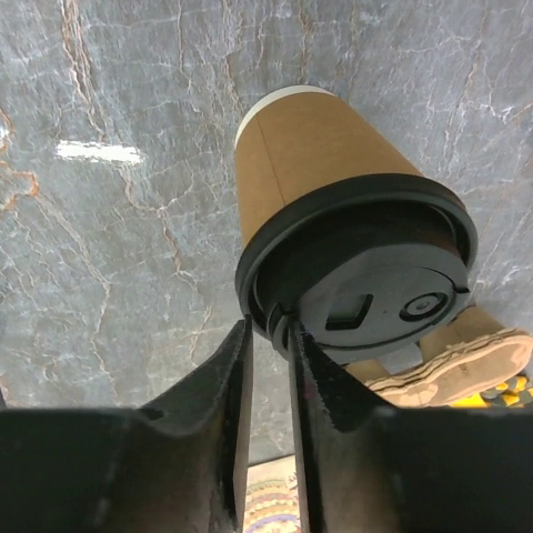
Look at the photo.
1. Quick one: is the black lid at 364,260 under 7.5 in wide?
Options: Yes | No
Yes
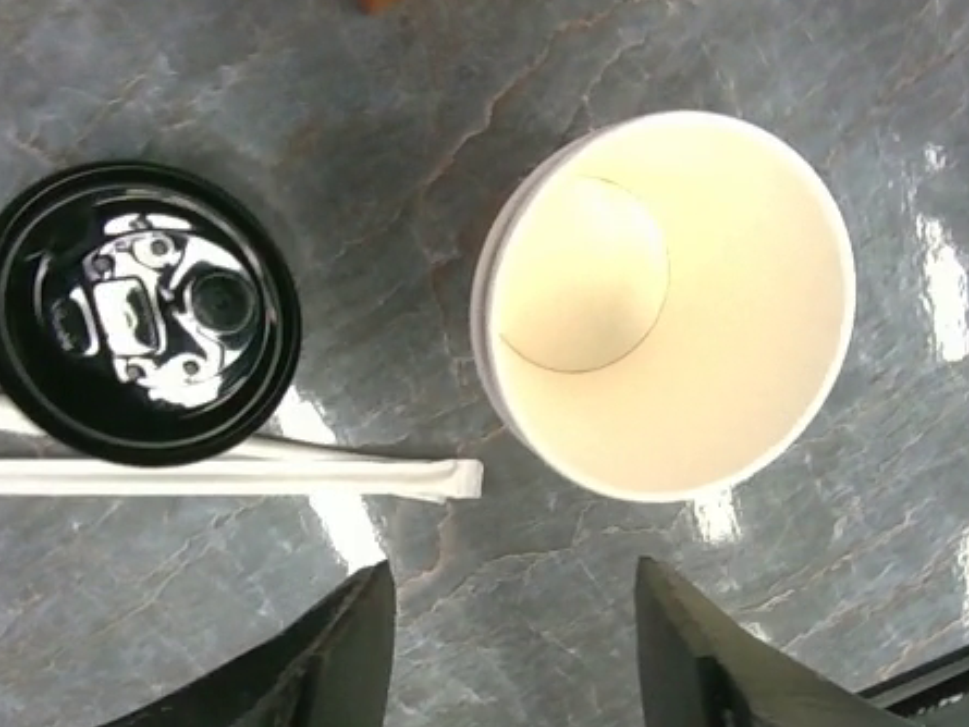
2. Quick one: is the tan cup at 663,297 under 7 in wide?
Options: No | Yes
Yes
